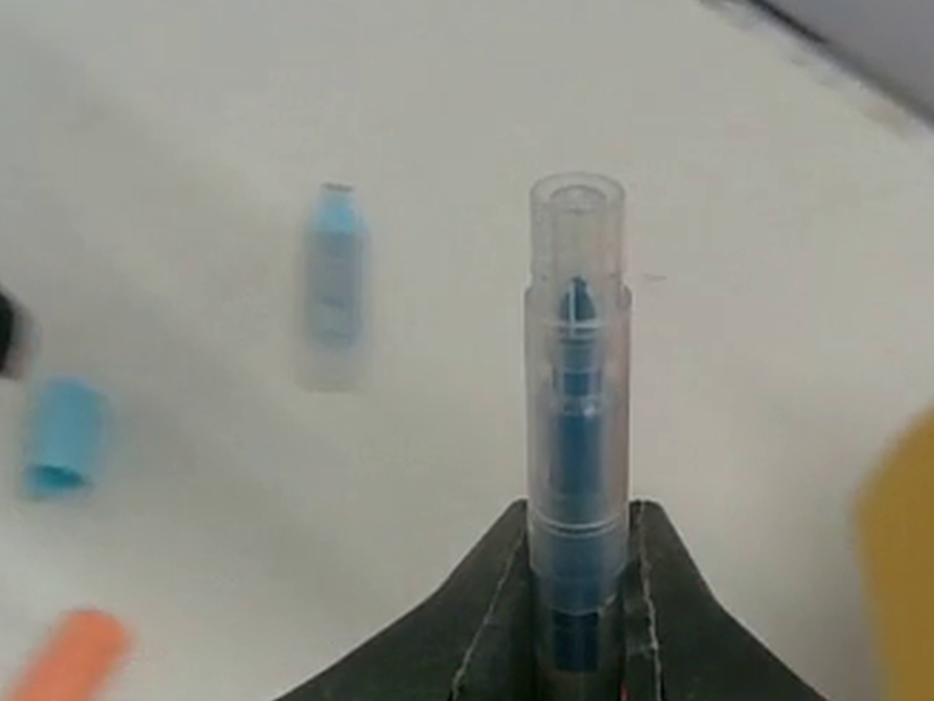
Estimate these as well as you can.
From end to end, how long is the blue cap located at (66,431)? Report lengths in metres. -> 0.046m
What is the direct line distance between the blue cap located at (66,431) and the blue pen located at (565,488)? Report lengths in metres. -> 0.373m
